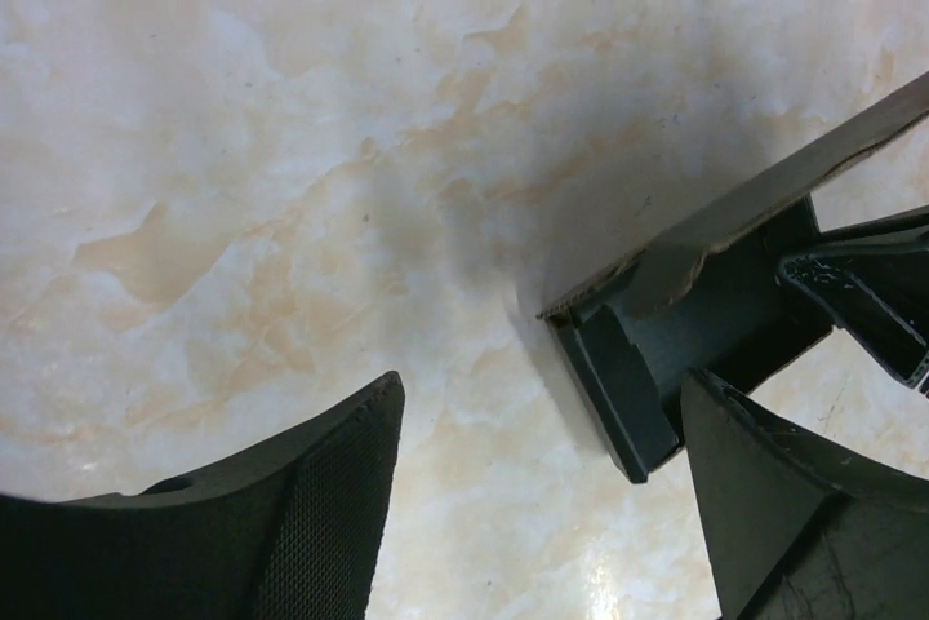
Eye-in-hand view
**Question:** How far should I advance the hand so its fingertips are level with the paper box @ (661, 349), in mm? A rough figure will do.
**Answer:** about 73 mm

**Question:** Does the paper box @ (661, 349) appear on the right-hand side relative to the gripper?
**Answer:** yes

